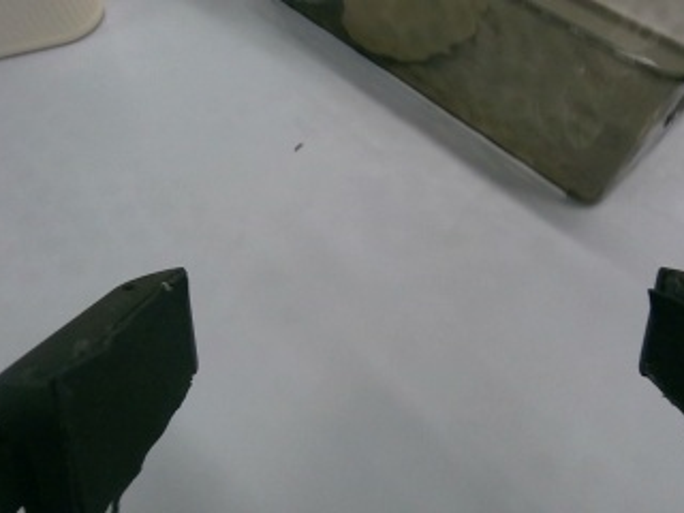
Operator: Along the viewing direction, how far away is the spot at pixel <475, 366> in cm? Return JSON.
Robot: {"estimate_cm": 18.3}
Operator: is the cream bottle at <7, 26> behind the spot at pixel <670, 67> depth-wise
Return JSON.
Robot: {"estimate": true}
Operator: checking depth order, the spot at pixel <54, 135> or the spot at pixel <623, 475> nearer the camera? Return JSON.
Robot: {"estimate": "spot at pixel <623, 475>"}
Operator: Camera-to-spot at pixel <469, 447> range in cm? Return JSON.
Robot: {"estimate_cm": 16.9}
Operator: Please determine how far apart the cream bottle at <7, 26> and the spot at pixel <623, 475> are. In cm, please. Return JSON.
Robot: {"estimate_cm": 38.5}
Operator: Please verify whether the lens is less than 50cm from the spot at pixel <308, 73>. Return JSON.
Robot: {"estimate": true}
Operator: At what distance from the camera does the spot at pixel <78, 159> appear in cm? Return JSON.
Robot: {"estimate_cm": 25.1}
